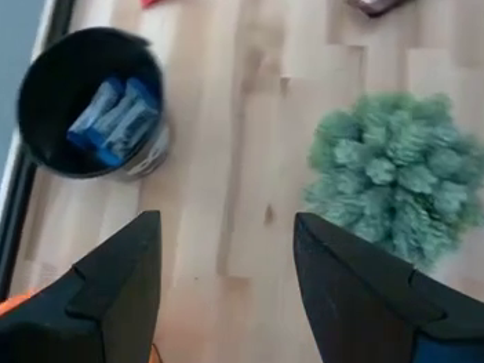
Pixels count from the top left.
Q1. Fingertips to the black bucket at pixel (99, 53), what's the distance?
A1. approx 388 mm

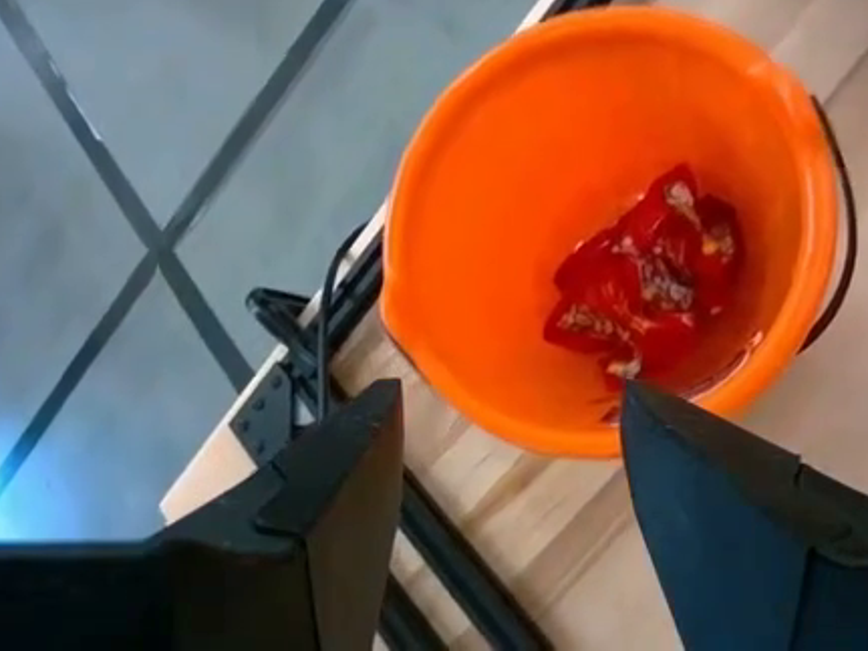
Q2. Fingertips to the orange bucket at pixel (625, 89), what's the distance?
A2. approx 204 mm

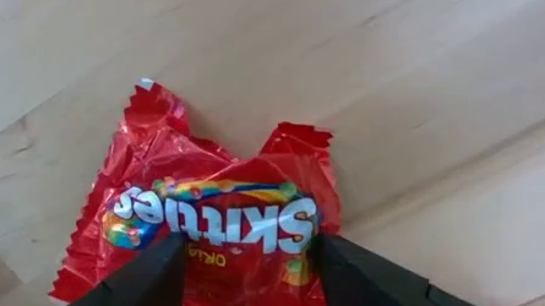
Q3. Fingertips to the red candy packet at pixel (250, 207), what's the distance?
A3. approx 18 mm

